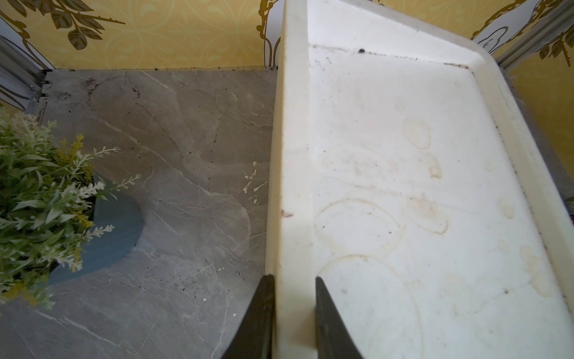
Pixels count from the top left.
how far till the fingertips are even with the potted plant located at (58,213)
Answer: 7.7 centimetres.
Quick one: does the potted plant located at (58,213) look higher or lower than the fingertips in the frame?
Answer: Higher.
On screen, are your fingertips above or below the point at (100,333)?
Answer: Above.
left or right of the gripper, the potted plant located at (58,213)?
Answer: Left.
